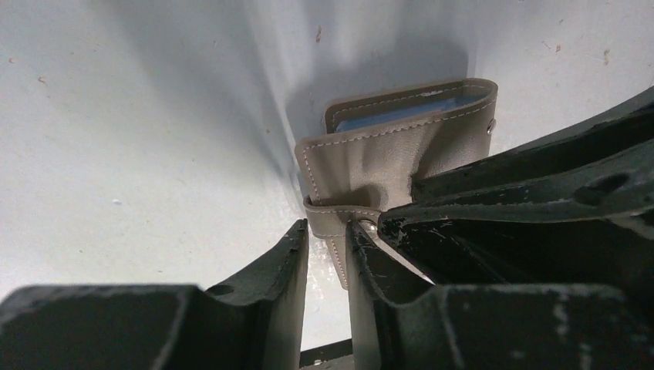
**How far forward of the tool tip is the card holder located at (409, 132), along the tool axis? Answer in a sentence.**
Projected onto the approach axis, the distance from the fingertips to the card holder comes to 0.6 inches.

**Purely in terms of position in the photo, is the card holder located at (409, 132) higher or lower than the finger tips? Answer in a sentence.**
In the photo, the card holder located at (409, 132) appears higher than the finger tips.

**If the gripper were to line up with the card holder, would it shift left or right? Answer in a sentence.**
To bring the tool in line with the card holder, nudge it right.

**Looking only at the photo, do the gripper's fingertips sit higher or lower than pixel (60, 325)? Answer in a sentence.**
The gripper's fingertips are higher in the photo.

